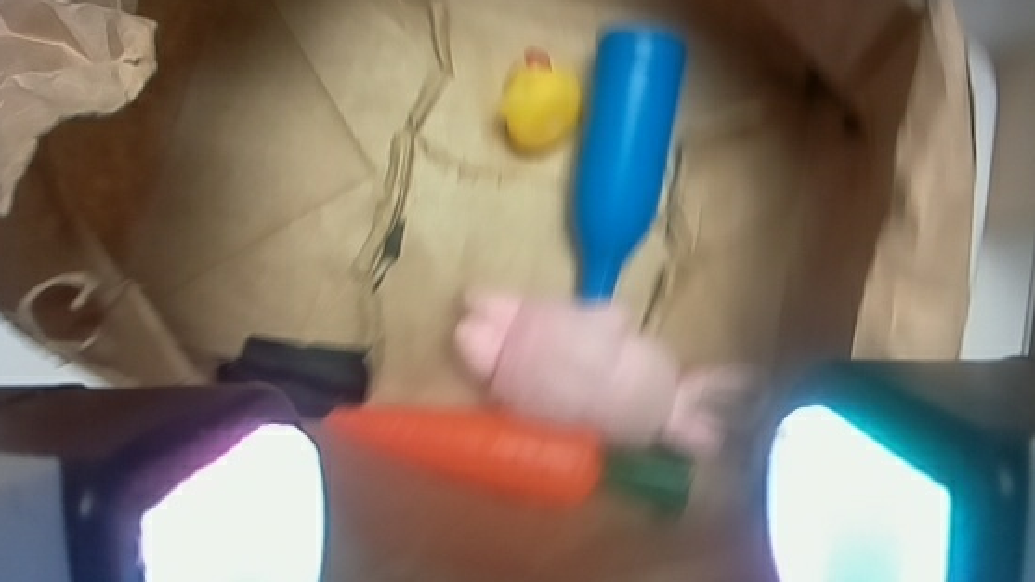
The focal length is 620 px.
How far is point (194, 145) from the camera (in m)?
0.22
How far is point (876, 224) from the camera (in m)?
0.15
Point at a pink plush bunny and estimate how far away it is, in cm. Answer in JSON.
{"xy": [584, 369], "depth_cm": 19.1}
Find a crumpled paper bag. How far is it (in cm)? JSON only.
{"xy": [69, 47], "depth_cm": 12.7}
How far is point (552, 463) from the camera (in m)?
0.19
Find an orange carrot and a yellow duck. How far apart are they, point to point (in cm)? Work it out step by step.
Orange carrot: at (489, 456), depth ≈ 19.7 cm
Yellow duck: at (537, 105), depth ≈ 21.9 cm
Offset across the image ≈ 11.8 cm
Depth offset = 21.9 − 19.7 = 2.2 cm
Distance = √(offset across the image² + depth offset²) = √(11.8² + 2.2²) = 12.0 cm
